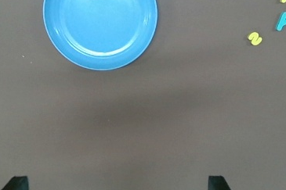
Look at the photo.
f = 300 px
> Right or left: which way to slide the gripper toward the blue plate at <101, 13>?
left
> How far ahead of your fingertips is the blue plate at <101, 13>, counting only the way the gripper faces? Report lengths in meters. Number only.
0.391
